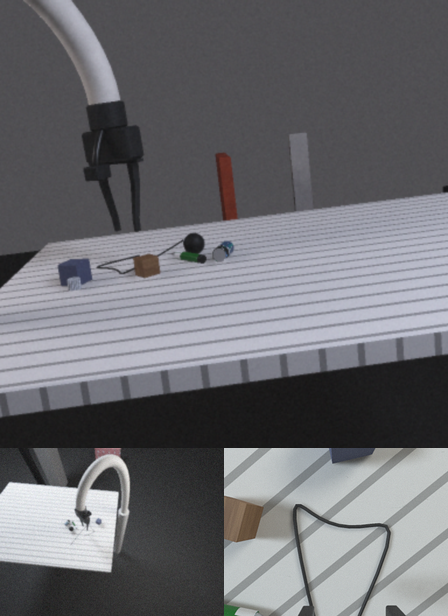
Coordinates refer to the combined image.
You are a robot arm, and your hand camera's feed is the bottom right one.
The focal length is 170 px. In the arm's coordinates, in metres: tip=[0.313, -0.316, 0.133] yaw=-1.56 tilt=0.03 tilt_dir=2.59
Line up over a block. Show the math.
Block: pixel (240, 519)
Going straight down, the gripper lands at: (345, 581)
Error right in the picture: about -0.080 m
Error up in the picture: about 0.059 m
Picture right, in the arm's axes = (cos(yaw), sin(yaw)) = (cos(-1.56), sin(-1.56)) = (0.011, -1.000)
Picture up, in the arm's axes = (-sin(yaw), cos(yaw)) = (1.000, 0.011)
Move = error right * picture right + error up * picture up = -0.080 * (0.011, -1.000) + 0.059 * (1.000, 0.011) = (0.058, 0.081) m
Goal = tip + move = (0.313, -0.316) + (0.058, 0.081) = (0.371, -0.235) m
Length of the move = sqrt(0.058^2 + 0.081^2) = 0.100 m
Lined up already (within 0.02 m)? 0.100 >= 0.02, so no
